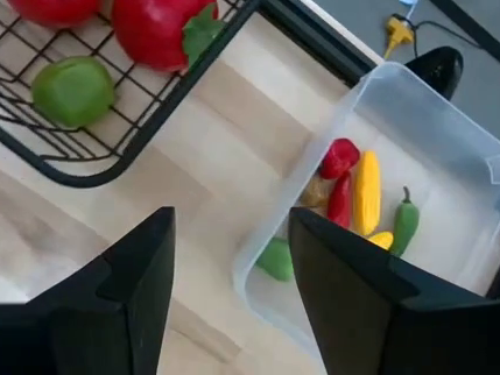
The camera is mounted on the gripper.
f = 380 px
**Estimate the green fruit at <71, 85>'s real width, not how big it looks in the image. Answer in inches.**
About 2.0 in across.

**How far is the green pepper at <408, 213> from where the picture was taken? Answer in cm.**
The camera is 29.0 cm from the green pepper at <408, 213>.

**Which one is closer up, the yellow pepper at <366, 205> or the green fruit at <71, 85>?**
the green fruit

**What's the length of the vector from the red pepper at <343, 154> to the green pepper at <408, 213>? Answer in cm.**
I get 7.2 cm.

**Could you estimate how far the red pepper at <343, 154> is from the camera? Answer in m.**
That's 0.279 m.

